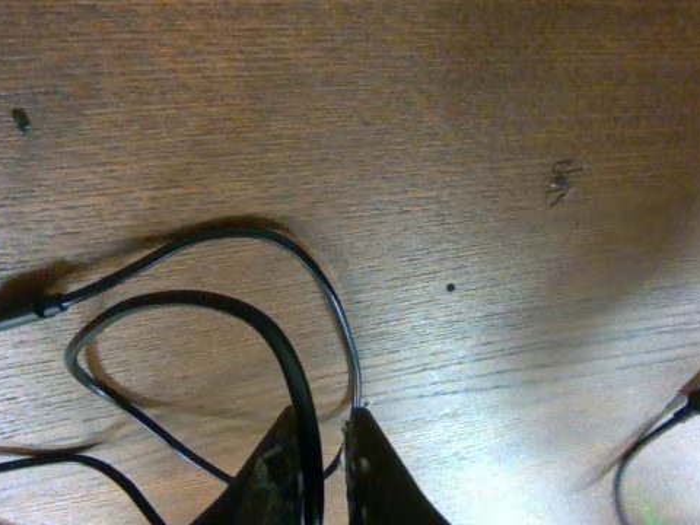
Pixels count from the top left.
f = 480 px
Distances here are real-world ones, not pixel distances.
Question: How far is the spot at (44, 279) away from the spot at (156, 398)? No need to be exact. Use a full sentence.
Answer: The spot at (44, 279) and the spot at (156, 398) sit about 6 centimetres from each other.

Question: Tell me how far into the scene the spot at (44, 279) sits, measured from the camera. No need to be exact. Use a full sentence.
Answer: From where the picture was taken, the spot at (44, 279) is about 13 centimetres away.

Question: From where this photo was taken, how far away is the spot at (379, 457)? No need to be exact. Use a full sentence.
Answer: From the viewpoint of this photo, the spot at (379, 457) is 7 centimetres away.

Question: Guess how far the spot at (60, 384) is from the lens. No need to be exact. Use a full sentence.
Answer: The picture puts the spot at (60, 384) at a depth of 15 centimetres.

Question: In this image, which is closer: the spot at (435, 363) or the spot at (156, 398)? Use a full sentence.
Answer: Out of the spot at (435, 363) and the spot at (156, 398), closest to the camera is the spot at (156, 398).

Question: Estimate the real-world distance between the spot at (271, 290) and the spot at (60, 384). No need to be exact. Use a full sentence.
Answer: The spot at (60, 384) lies at a distance from the spot at (271, 290) of about 8 centimetres.

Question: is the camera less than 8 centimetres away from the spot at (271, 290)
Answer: No

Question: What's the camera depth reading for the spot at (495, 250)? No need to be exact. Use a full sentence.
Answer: The camera sees the spot at (495, 250) at a depth of 17 centimetres.

